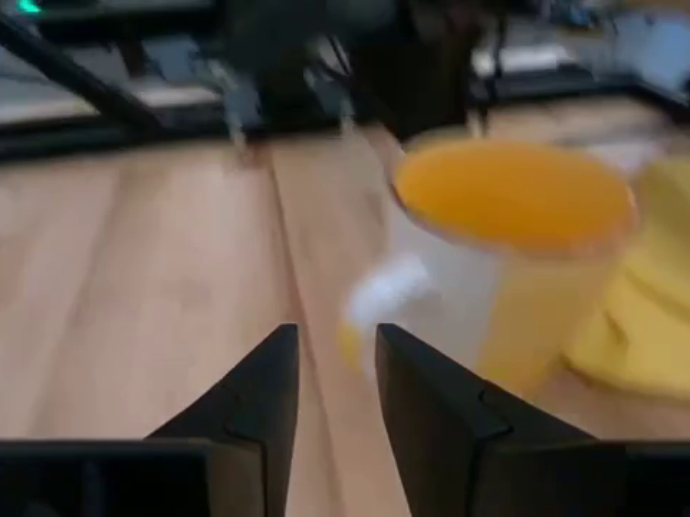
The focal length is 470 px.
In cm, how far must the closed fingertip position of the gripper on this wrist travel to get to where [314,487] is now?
11.0

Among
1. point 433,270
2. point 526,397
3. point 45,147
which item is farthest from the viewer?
point 45,147

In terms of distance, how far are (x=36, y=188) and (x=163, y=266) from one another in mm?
179

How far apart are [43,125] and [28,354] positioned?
29.9 centimetres

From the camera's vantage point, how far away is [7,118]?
445mm

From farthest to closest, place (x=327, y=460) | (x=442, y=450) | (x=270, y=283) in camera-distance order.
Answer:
1. (x=270, y=283)
2. (x=327, y=460)
3. (x=442, y=450)

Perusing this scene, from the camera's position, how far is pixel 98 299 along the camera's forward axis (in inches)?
10.74

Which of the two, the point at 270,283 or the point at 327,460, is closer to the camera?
the point at 327,460

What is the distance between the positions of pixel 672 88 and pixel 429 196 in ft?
1.407

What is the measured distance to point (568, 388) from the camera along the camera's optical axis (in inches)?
9.12

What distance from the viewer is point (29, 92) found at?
1.669 ft

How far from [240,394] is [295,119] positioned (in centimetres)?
40.8

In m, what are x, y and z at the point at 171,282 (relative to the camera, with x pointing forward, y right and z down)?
(0.287, -0.110, 0.015)

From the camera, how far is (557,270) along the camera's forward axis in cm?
15.2

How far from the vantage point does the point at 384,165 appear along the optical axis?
410 millimetres

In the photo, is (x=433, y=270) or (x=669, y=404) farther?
(x=669, y=404)

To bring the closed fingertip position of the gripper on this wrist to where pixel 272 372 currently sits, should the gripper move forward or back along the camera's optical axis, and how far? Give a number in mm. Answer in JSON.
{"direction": "back", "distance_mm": 32}

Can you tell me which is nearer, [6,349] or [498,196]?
[498,196]

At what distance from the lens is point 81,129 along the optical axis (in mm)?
431

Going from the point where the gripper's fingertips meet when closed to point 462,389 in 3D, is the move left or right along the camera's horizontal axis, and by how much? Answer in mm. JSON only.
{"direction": "right", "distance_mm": 18}

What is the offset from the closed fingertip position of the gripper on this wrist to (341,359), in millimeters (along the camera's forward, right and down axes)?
(132, -2, 33)

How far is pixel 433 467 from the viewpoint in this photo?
0.248 feet

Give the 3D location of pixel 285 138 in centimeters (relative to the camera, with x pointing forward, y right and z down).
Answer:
(45.4, -5.9, -11.7)

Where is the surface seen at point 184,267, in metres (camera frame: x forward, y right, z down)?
(0.298, -0.105, 0.006)

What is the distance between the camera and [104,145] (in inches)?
16.78

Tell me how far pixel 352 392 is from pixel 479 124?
33.9 centimetres

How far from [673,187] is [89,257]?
0.387 meters
